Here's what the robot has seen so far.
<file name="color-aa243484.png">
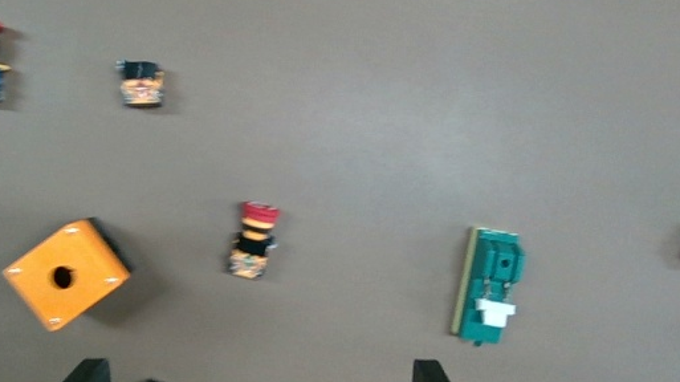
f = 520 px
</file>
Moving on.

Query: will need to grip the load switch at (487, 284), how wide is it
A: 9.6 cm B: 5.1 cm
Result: B: 5.1 cm
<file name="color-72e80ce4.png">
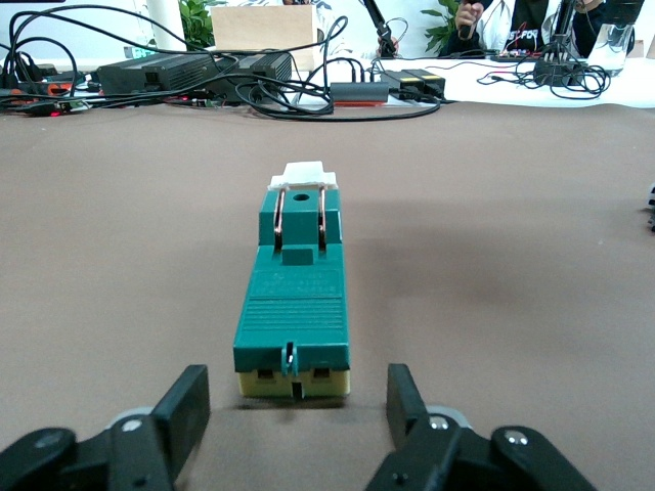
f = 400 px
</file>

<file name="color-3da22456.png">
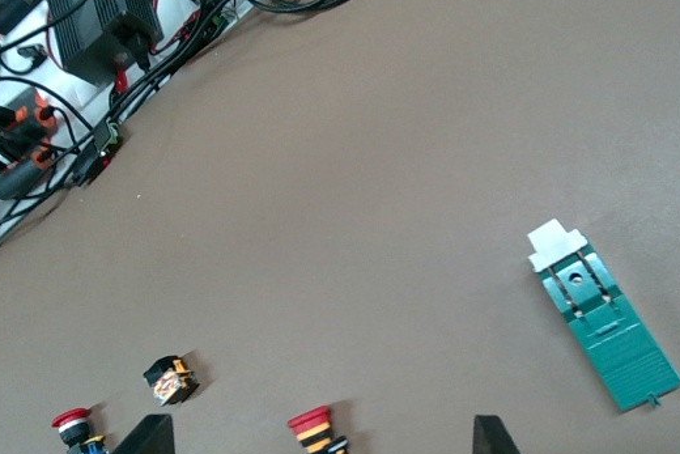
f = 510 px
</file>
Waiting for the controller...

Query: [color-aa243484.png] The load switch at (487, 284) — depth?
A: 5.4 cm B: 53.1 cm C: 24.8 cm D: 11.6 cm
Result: B: 53.1 cm
